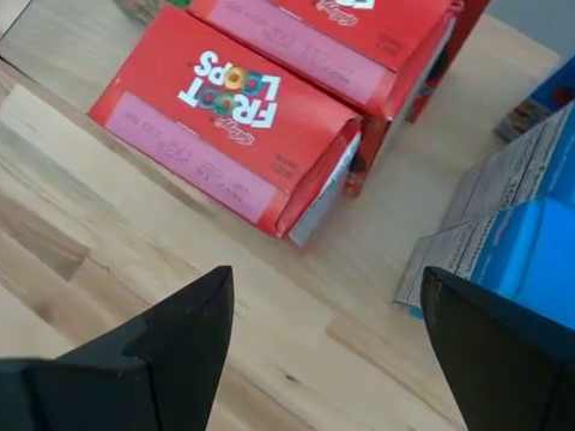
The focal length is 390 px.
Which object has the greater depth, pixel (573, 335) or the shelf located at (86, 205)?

shelf located at (86, 205)

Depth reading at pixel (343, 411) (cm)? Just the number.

34.5

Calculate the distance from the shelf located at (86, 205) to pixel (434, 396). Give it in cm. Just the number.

38.3

